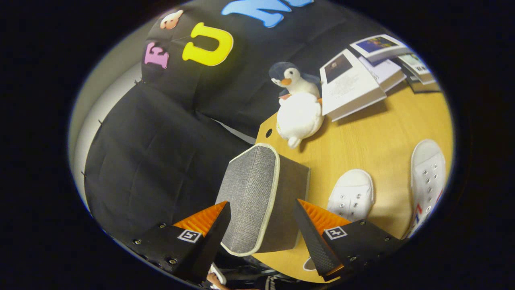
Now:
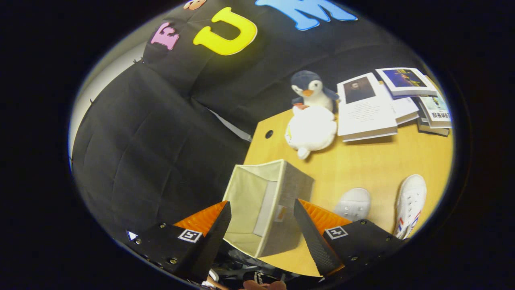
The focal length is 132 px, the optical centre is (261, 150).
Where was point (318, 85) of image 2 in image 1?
[294, 72]
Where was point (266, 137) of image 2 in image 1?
[266, 136]
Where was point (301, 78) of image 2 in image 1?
[276, 70]
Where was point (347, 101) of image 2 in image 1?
[328, 81]
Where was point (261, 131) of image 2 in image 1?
[262, 132]
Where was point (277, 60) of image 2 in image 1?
[259, 61]
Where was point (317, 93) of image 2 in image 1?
[295, 80]
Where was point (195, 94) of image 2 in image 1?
[198, 106]
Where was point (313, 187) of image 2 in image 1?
[308, 177]
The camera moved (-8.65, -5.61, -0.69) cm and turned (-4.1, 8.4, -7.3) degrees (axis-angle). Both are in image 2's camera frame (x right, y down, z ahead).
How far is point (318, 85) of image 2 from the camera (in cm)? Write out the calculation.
In image 1: (294, 72)
Lens distortion: too large to triangulate
Depth ≈ 32.7 cm
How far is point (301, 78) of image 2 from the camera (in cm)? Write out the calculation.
In image 1: (276, 70)
Lens distortion: too large to triangulate
Depth ≈ 33.0 cm
